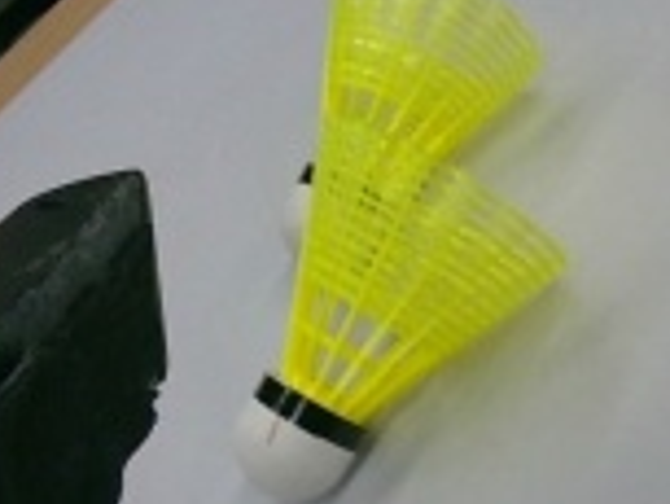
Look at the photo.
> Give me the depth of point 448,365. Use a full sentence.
Measured from the camera, point 448,365 is 22.5 cm away.
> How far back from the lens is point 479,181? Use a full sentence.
From the viewpoint of this photo, point 479,181 is 26.3 cm away.
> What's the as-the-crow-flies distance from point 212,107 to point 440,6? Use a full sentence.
A string stretched from point 212,107 to point 440,6 would measure 13.6 cm.
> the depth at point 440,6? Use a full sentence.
From the lens, point 440,6 is about 24.2 cm away.
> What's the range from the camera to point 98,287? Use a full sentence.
Measured from the camera, point 98,287 is 9.3 cm away.
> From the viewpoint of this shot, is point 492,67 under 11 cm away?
no
